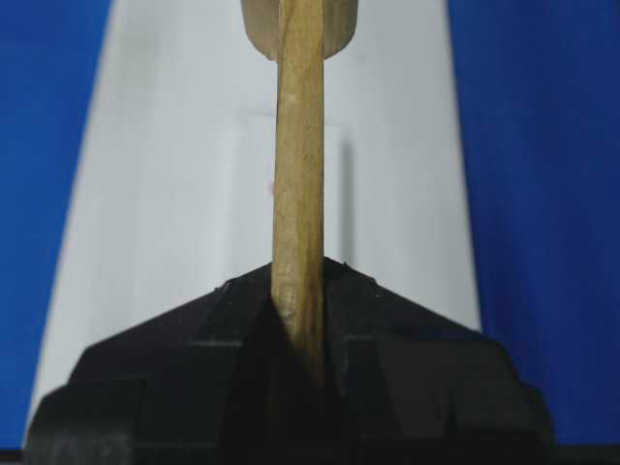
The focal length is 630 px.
camera to pixel (46, 288) distance pls
Around 12.7 in
Tell me whether pixel (297, 25) is closer to the camera than pixel (202, 210).
Yep
Work out how far pixel (519, 350) is from the camera's viewpoint.
Around 13.7 in
I'd like the distance from the camera to pixel (580, 160).
Around 16.0 in
I want to know how far pixel (161, 267) is from the camera.
Around 13.4 in
Pixel (420, 296) from pixel (202, 210), distance?
Around 5.2 in
